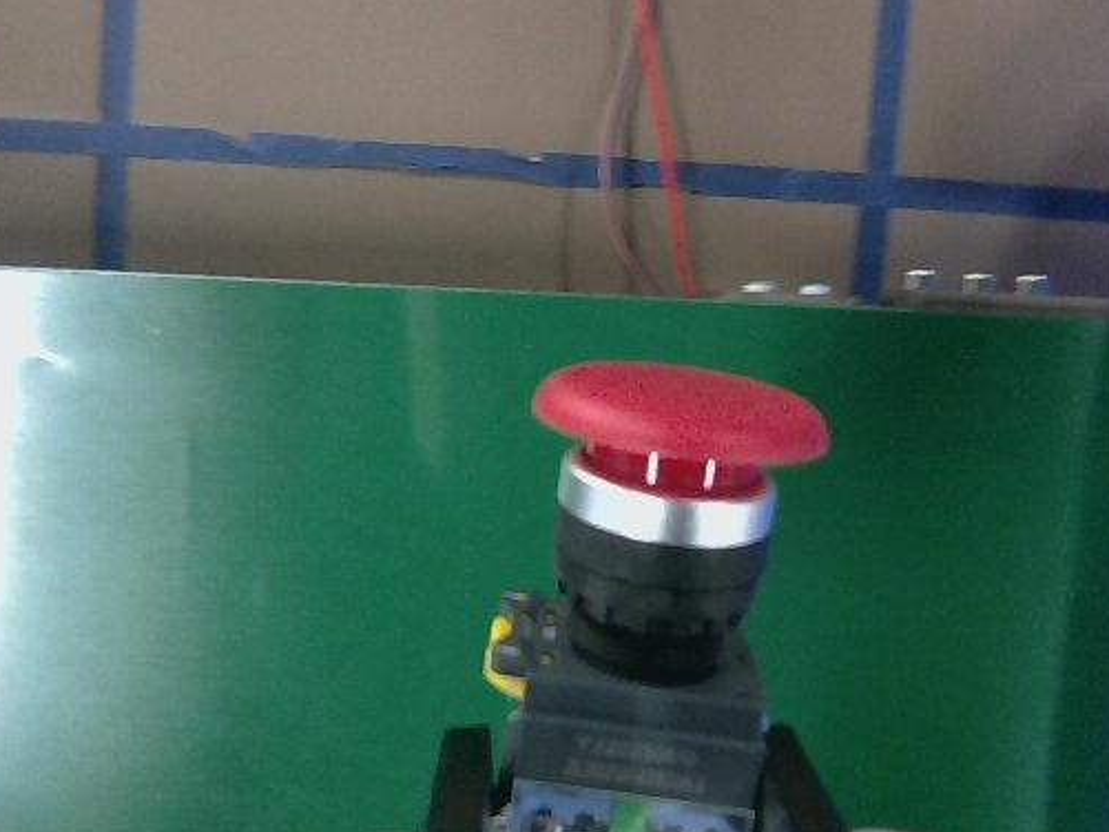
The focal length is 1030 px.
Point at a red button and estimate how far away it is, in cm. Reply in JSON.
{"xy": [680, 417], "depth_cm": 14.1}
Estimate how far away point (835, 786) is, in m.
0.272
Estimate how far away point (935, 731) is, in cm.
27.1
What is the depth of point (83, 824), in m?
0.268
